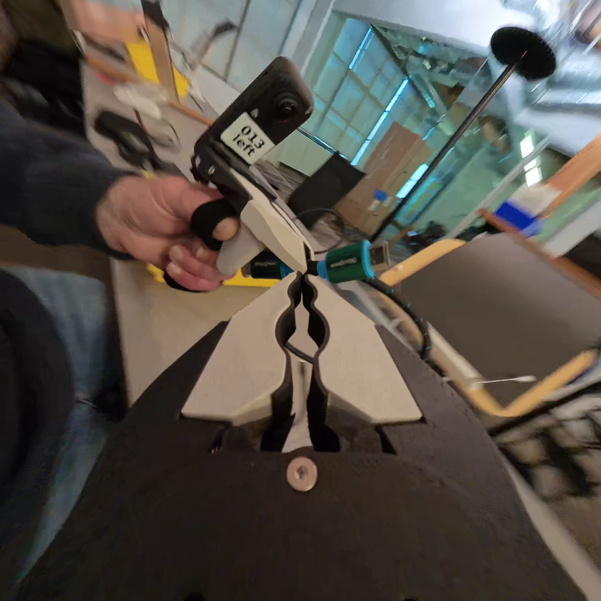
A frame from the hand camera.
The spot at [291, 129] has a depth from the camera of 22.3 centimeters.
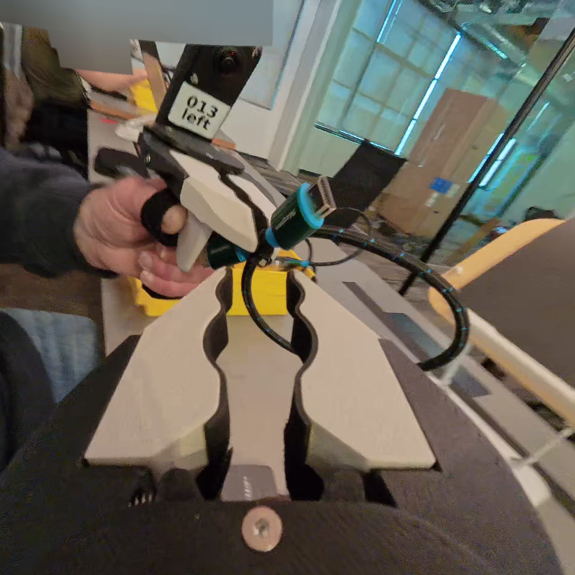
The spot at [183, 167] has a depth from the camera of 19.1 centimeters.
